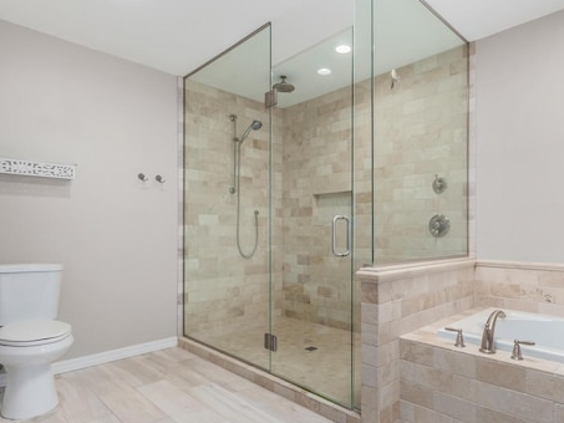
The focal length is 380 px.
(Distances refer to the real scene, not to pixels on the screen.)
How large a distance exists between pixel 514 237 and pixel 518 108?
860 millimetres

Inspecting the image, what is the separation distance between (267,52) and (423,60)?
3.64 ft

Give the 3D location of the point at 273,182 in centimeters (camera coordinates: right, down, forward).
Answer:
(-6, -23, 308)

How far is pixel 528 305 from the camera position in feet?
7.66

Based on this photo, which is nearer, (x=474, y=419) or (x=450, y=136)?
(x=474, y=419)

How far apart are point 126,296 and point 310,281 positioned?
1.44m

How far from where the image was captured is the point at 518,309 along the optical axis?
239 centimetres

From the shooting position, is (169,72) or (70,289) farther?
(169,72)

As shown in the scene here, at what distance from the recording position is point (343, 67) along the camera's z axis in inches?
110

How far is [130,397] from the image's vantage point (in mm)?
2343

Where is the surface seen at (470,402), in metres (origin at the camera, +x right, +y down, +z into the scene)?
(0.85, 0.87, 1.61)

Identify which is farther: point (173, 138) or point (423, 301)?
point (173, 138)

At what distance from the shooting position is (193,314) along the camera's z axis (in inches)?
131

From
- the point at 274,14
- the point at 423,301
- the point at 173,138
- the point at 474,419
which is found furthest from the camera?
the point at 173,138

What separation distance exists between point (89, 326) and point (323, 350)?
172cm

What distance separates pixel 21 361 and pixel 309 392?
1514mm

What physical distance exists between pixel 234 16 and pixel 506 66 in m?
1.85

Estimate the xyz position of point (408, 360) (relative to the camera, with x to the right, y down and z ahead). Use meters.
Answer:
(0.65, 0.76, 1.84)

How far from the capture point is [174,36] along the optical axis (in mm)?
2858

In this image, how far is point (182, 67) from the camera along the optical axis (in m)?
3.33

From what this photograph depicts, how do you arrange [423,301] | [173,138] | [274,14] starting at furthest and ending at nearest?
1. [173,138]
2. [274,14]
3. [423,301]

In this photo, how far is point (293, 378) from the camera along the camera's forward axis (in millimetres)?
2342

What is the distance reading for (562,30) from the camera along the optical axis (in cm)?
226
